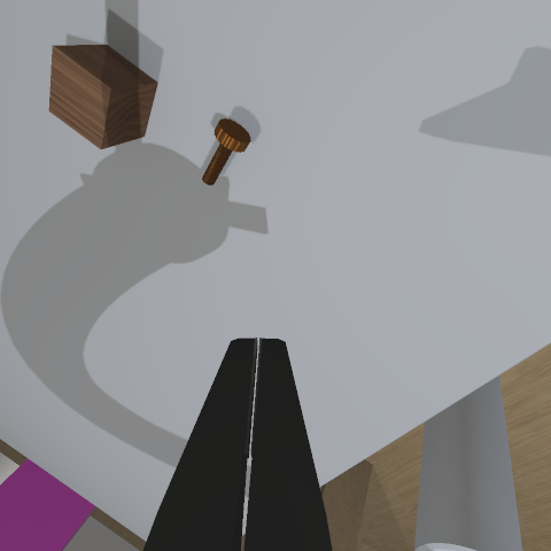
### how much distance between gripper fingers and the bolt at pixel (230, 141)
11.8 centimeters

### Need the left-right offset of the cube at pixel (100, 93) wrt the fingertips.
left by 8.7 centimeters

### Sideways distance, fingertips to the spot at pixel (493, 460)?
right by 21.5 centimeters

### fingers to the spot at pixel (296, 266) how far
12.3 centimeters

